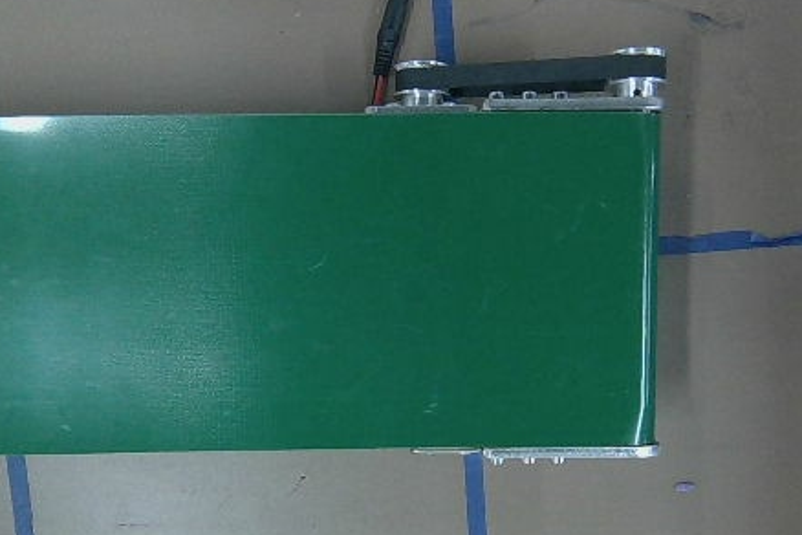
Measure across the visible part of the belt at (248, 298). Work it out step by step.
Physical span: about 14.7 cm
Endpoints: (247, 115), (250, 448)
Span in pixels = sqrt((250 - 247)^2 + (448 - 115)^2) = 333 px
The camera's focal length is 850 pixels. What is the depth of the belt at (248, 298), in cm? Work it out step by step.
Distance from the camera = focal length * physical span / span in pixels = 850 * 14.7 / 333 = 37.5 cm
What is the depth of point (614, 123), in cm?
37.0
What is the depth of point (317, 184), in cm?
37.1
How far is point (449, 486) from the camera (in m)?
0.458
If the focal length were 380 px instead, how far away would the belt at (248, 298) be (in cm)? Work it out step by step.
Distance from the camera = focal length * physical span / span in pixels = 380 * 14.7 / 333 = 16.8 cm
